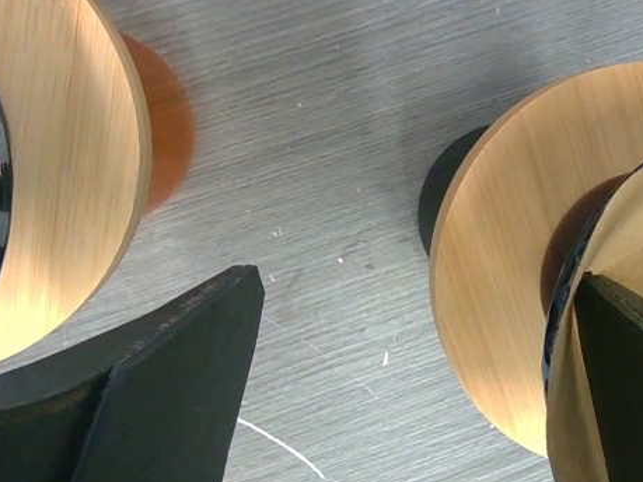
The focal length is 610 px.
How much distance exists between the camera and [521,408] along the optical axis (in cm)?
16.8

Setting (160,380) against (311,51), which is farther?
(311,51)

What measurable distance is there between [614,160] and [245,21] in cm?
19.0

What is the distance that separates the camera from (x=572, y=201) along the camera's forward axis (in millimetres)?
156

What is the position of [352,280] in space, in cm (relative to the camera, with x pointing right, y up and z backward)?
(1.7, -2.0, -30.9)

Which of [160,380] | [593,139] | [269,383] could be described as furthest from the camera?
[269,383]

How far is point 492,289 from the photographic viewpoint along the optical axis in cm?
16.1

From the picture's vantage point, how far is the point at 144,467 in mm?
96

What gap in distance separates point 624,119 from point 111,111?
13.2 cm

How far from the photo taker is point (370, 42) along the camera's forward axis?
28.5 cm

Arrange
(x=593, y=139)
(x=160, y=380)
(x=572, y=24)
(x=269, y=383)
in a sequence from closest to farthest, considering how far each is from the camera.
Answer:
(x=160, y=380), (x=593, y=139), (x=572, y=24), (x=269, y=383)

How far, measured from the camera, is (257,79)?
0.290m

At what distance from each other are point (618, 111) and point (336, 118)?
161 mm

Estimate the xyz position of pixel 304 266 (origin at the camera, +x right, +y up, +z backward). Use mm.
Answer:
(-7, -13, -308)

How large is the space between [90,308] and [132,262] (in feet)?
0.099

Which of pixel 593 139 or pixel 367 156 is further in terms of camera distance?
pixel 367 156

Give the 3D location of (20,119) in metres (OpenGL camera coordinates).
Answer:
(-0.071, 0.029, -0.156)

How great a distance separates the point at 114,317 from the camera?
1.027ft

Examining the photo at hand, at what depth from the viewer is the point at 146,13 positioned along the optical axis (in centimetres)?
28.4

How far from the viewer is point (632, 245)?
0.115 metres

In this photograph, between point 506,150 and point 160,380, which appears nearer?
point 160,380

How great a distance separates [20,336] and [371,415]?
0.199 meters

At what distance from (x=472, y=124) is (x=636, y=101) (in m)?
0.144
